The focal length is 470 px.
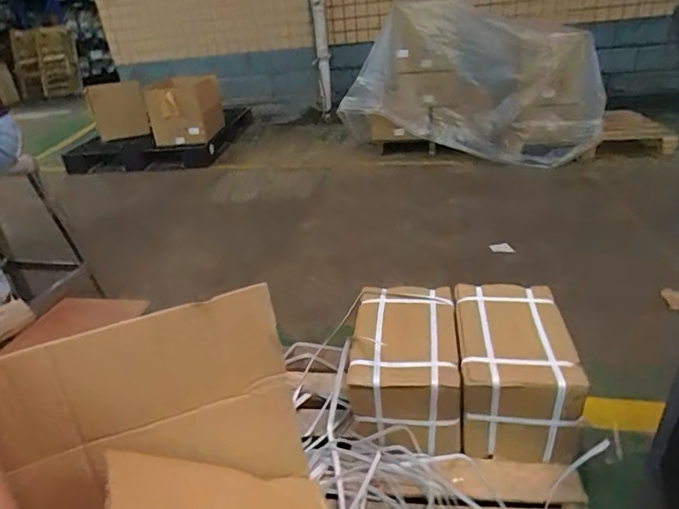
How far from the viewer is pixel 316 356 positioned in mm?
1198

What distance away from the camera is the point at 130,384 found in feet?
1.223

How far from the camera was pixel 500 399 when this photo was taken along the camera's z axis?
2.783 feet

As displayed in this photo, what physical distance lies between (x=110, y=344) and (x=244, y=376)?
113mm

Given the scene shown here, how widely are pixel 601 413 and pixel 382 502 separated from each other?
632 mm

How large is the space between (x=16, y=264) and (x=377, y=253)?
1.454 m

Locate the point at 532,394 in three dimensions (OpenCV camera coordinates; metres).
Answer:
(0.339, 0.245, 0.828)

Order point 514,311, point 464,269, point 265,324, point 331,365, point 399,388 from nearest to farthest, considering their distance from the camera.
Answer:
point 265,324 → point 399,388 → point 514,311 → point 331,365 → point 464,269

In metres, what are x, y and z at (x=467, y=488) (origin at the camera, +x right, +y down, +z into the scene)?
(0.235, 0.431, 0.871)

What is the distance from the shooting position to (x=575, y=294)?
184.8 cm

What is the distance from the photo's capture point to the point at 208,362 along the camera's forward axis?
15.90 inches

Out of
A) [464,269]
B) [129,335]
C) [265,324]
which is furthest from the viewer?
[464,269]

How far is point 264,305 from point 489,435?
2.201 feet

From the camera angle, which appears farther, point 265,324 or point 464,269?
point 464,269

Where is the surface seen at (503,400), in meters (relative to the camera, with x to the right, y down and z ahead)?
(0.295, 0.262, 0.847)

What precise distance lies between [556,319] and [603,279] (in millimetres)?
956

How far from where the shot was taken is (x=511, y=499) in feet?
2.795

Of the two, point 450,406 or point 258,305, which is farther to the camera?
point 450,406

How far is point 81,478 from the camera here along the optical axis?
0.376 m

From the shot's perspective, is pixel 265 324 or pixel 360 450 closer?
pixel 265 324

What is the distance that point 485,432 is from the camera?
89.6 centimetres

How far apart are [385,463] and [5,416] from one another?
2.263 feet

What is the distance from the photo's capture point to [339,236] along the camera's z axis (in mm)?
2010
